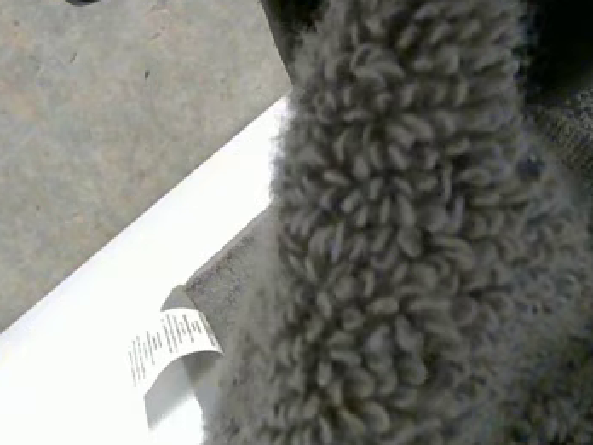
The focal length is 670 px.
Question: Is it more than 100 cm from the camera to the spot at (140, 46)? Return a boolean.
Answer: False

